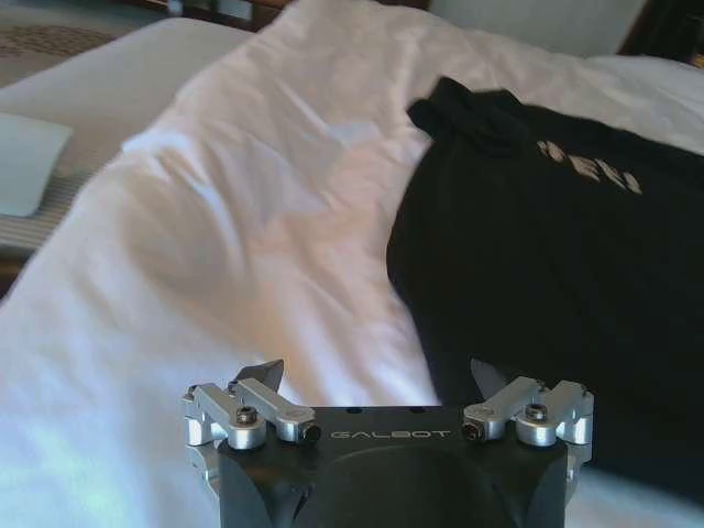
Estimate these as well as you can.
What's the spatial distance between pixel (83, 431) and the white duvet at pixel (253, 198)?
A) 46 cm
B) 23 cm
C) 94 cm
B)
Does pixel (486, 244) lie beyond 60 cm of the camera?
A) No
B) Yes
A)
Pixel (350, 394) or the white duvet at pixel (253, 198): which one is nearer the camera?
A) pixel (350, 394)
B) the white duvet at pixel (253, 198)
A)
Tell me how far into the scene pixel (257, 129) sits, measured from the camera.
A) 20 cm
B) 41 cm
B)
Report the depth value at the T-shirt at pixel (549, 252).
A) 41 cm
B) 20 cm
A)
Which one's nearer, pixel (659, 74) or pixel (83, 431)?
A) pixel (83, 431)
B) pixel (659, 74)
A)
